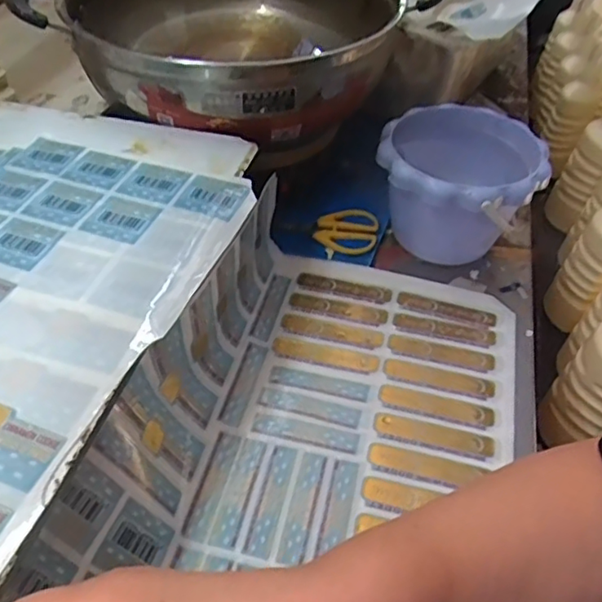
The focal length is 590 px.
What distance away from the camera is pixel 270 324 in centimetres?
54.8

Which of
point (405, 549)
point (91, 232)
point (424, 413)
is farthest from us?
point (424, 413)

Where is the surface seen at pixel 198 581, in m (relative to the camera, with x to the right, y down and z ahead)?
(-0.041, 0.111, 0.234)

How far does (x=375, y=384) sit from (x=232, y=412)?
0.12 m

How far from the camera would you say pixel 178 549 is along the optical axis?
39.9cm

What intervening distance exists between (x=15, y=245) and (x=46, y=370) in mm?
121

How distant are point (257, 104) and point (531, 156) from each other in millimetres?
277

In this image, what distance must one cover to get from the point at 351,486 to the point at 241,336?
0.17 meters

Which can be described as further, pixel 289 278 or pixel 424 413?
pixel 289 278

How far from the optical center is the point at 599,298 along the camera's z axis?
2.476 feet

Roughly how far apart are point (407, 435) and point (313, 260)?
214mm

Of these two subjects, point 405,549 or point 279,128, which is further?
point 279,128

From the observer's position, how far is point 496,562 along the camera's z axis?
274 mm

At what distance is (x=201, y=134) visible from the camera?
51.2 cm

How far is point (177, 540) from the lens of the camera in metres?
0.40

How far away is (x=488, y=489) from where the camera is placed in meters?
0.32

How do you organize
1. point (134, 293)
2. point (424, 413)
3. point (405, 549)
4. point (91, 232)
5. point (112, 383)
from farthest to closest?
point (424, 413) > point (91, 232) > point (134, 293) > point (112, 383) > point (405, 549)

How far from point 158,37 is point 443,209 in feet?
1.22

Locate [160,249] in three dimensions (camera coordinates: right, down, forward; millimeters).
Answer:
(-99, -37, 415)

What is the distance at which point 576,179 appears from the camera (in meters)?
1.05

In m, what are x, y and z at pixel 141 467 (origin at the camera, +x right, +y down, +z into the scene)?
(-0.106, 0.111, 0.390)

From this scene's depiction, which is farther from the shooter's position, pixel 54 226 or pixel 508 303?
pixel 508 303

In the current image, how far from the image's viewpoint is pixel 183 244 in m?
0.42
